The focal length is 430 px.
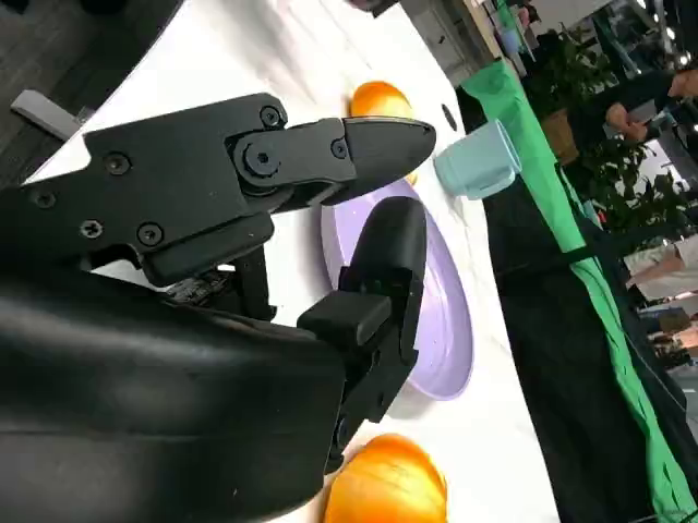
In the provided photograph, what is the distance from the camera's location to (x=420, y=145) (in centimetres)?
10.4

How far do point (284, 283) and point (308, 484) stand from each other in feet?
0.58

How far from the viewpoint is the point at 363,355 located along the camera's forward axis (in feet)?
0.30

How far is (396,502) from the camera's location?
18.9 centimetres

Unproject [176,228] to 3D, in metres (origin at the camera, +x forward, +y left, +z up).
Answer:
(0.070, 0.029, 0.005)

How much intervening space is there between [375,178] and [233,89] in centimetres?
21.2

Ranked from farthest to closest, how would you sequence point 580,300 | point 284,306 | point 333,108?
1. point 580,300
2. point 333,108
3. point 284,306

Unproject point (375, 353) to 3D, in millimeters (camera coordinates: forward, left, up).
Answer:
(94, -6, -21)

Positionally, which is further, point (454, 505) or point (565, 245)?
point (565, 245)

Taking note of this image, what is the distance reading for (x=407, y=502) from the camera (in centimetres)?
19.0

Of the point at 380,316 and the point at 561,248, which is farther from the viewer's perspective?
the point at 561,248

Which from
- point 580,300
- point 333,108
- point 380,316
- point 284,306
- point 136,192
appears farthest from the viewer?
point 580,300

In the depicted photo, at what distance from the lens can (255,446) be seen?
64 mm

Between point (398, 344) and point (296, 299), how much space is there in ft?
0.50

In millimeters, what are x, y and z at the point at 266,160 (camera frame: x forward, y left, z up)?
(78, 15, 18)

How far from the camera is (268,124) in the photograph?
0.265ft

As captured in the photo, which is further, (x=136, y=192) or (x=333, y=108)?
(x=333, y=108)

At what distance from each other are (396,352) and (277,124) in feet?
0.19

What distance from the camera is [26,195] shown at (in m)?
0.06

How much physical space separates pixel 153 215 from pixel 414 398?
28.0 cm

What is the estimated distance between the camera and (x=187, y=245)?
0.07 m

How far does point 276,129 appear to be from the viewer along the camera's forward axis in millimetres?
81

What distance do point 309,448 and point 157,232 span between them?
0.144ft
